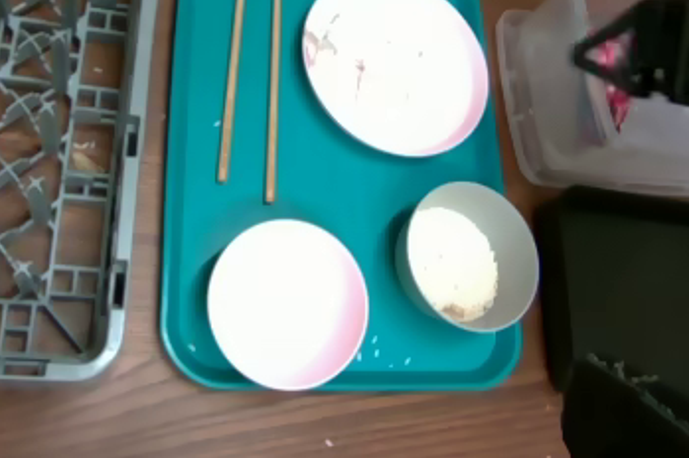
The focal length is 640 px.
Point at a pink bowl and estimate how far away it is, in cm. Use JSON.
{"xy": [287, 297], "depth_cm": 48.2}
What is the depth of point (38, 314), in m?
0.45
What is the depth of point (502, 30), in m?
0.65
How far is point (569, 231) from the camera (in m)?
0.60
